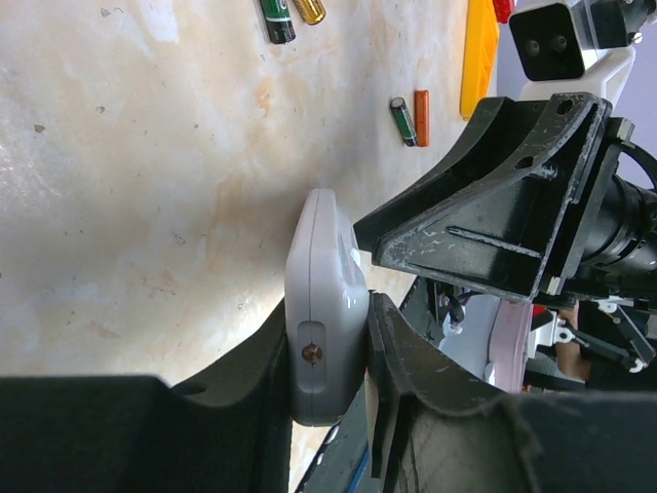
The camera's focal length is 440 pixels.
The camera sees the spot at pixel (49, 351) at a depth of 12.2 centimeters.
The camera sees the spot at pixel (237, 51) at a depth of 17.0 centimeters.
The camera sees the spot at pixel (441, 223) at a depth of 20.1 centimeters.
